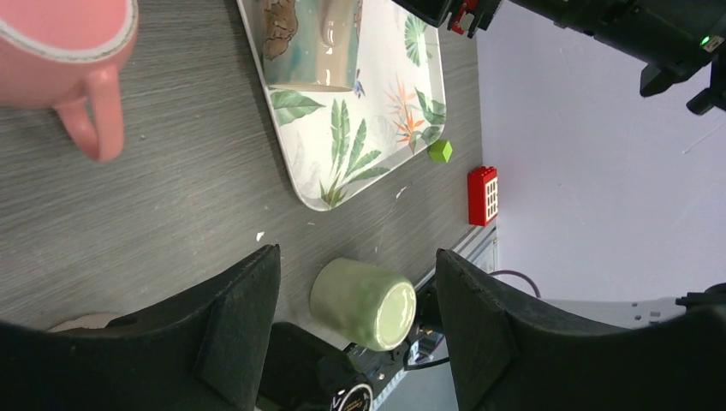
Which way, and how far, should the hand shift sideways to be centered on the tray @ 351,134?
1.0 cm left
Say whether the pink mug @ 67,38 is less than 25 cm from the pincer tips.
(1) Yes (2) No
1
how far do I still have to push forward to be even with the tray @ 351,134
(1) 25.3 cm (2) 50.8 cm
1
